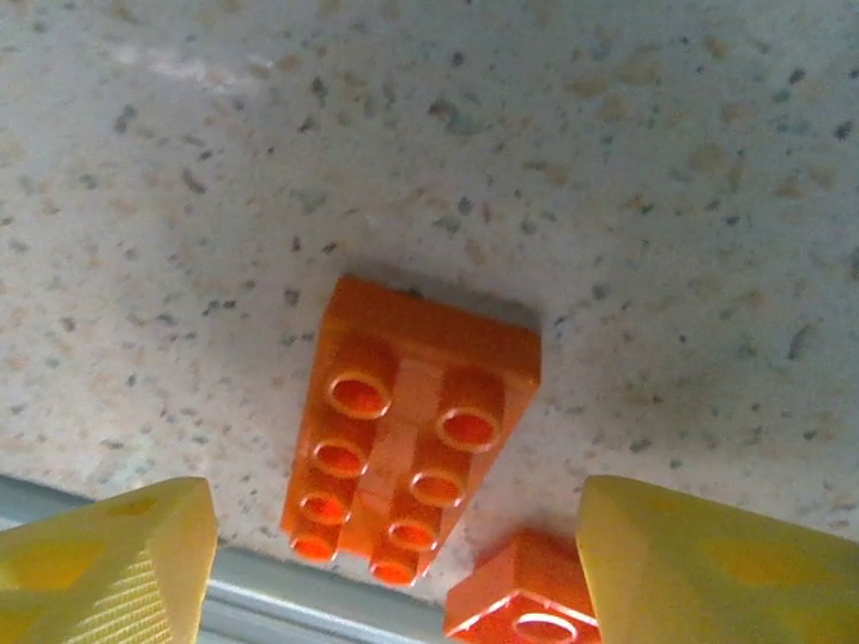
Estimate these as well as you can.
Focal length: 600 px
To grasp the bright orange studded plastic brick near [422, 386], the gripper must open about 3 cm.
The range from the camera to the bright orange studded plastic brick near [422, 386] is 9 cm.
